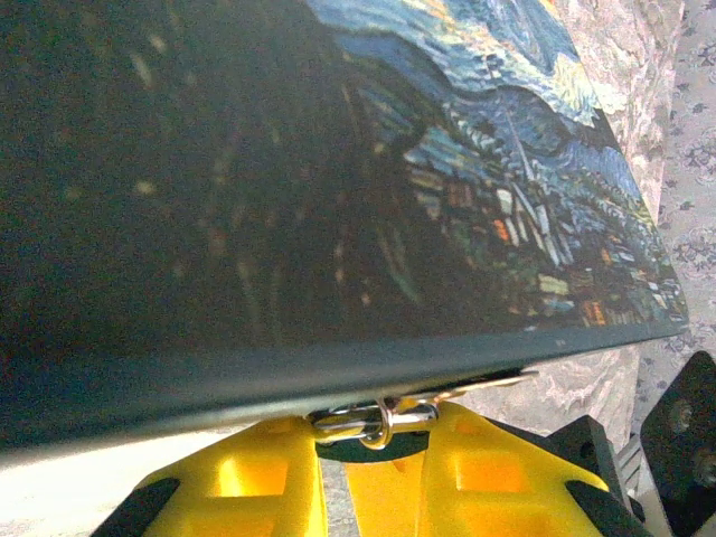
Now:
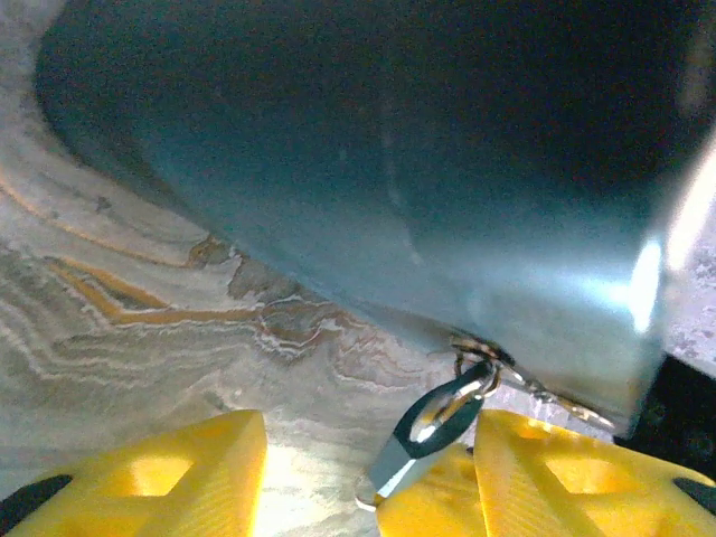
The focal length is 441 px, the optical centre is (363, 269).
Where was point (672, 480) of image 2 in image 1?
on the gripper
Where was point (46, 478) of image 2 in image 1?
on the gripper
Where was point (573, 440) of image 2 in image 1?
on the gripper
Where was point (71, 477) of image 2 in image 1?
on the gripper
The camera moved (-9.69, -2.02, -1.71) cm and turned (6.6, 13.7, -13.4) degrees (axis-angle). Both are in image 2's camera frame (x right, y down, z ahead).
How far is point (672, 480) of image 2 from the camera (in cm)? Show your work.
Same point in image 1: it moves with the camera, so can't triangulate
Estimated depth ≈ 6.2 cm
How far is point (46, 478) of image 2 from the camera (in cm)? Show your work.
Same point in image 1: it moves with the camera, so can't triangulate
Estimated depth ≈ 6.3 cm
